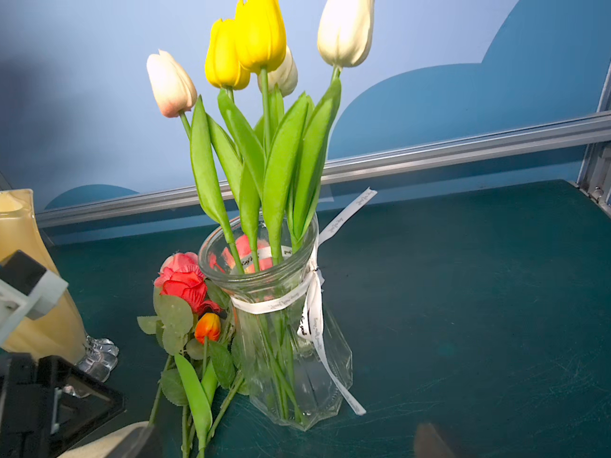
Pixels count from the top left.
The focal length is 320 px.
If this shot were printed on clear film and looked at from the front, would the short yellow tulip seen at [260, 32] appear on the left or right of the white tulip seen at [354, 20]?
(A) left (B) right
(A)
Which direction, left or right, should a viewer glance to move from the short yellow tulip seen at [260, 32] over to the white tulip seen at [354, 20] in this picture?
(A) right (B) left
(A)
